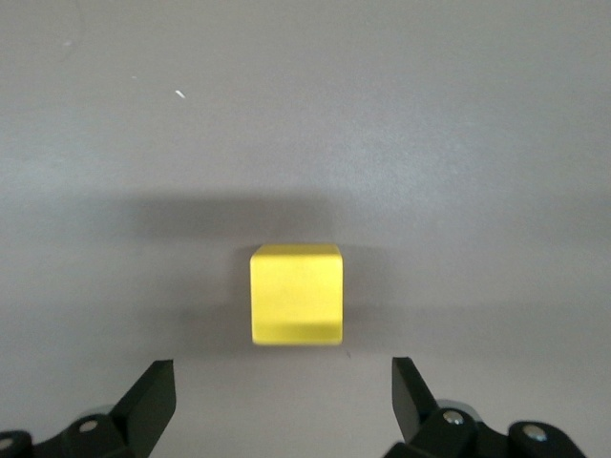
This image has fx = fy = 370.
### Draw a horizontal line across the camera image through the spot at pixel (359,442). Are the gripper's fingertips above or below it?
The gripper's fingertips appear above the spot at pixel (359,442) in the camera image.

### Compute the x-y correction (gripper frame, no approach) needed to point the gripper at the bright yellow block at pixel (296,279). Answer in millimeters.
It's 5 millimeters to the right and 31 millimeters up in the gripper's frame.

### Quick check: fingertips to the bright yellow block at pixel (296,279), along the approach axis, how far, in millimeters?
Looks like 33 millimeters.

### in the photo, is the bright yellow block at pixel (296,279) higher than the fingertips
Yes.

